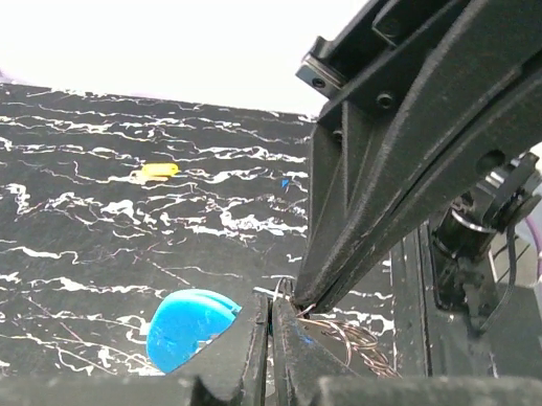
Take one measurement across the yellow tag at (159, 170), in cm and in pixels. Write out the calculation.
True size ≈ 5.2 cm
Edges: (141, 170), (179, 170)
Size in the image = 179 − 141 = 38 px
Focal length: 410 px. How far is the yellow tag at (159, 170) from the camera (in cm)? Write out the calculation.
Distance = focal length × true size / size in the image = 410 × 5.2 / 38 = 56.1 cm
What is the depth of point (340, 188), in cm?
16.2
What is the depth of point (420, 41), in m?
0.126
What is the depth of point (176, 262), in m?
0.479
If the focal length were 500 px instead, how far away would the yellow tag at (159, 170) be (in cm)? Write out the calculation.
Distance = focal length × true size / size in the image = 500 × 5.2 / 38 = 68.4 cm
